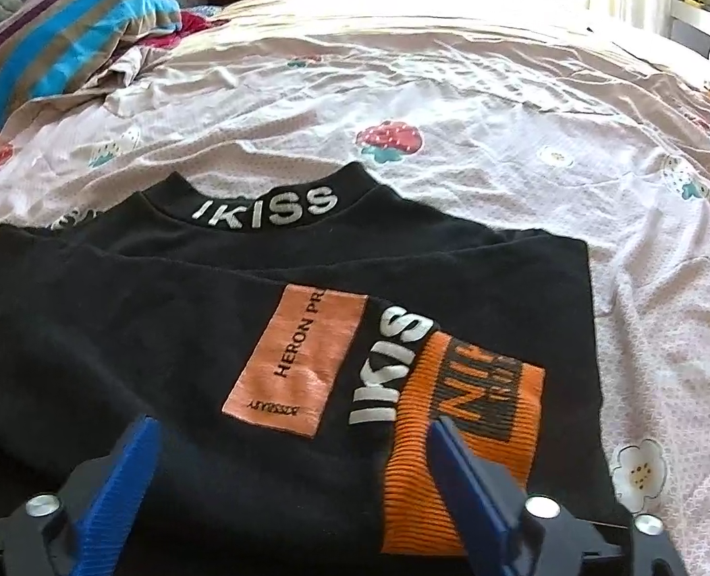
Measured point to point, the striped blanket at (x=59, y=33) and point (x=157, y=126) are 45.2 cm apart.
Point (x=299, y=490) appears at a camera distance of 11.9 cm.
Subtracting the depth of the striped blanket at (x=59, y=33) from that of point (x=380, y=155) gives -19.2 cm.
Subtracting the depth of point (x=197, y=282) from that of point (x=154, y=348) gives -2.9 cm.
